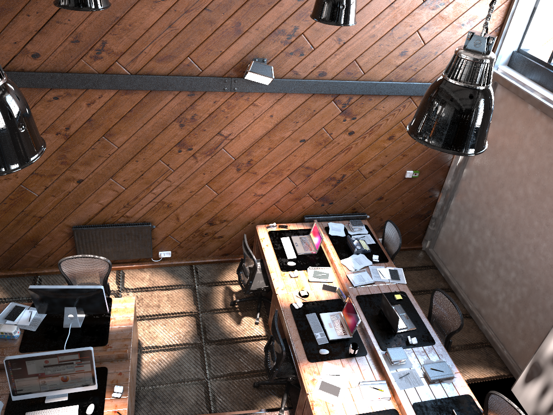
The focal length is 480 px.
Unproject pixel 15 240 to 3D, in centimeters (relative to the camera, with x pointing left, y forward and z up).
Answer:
(343, 630, -43)

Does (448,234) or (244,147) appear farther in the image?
(448,234)

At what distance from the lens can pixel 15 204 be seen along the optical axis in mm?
5991

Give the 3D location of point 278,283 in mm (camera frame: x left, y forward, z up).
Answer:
(-30, 5983, -955)

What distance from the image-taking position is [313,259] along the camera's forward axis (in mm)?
6423

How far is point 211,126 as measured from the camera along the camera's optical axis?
5.96 m

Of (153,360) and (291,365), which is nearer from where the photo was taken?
(291,365)

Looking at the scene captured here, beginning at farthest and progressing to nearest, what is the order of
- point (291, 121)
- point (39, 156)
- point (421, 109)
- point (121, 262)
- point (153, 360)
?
point (121, 262), point (291, 121), point (153, 360), point (421, 109), point (39, 156)

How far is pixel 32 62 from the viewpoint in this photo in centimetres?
507

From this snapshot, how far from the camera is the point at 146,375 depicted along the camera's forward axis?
5.56 metres

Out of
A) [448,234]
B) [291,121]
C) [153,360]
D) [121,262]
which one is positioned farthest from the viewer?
[448,234]

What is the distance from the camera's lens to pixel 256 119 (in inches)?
238

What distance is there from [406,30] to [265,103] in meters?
1.92

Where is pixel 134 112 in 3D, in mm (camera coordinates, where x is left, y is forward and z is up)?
(1673, 5631, 1121)

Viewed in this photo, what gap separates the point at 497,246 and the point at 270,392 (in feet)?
11.6

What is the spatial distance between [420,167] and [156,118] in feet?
12.7

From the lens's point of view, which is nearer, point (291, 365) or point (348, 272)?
point (291, 365)

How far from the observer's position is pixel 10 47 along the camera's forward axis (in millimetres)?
4938

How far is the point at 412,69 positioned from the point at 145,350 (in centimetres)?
485

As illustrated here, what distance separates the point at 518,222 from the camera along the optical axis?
6.04 m

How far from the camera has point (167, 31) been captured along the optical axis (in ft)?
17.0

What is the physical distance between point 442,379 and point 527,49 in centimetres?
432

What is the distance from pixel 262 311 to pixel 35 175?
337 cm
